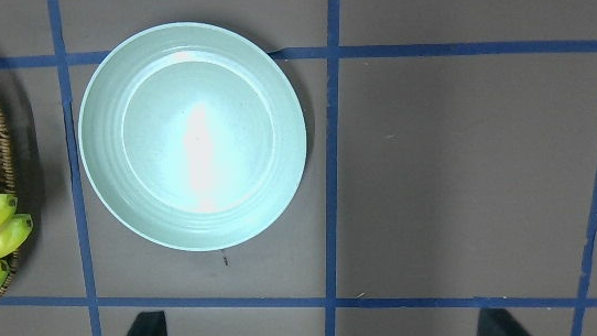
Centering the tool tip on the plate at x=193, y=141 calls for a sideways translation of 3.9 inches to the left.
In this camera frame, the fingers aim at the plate at x=193, y=141 once they move up.
Only counting the approach direction, the plate at x=193, y=141 is forward of the fingertip plane by 12.2 inches.
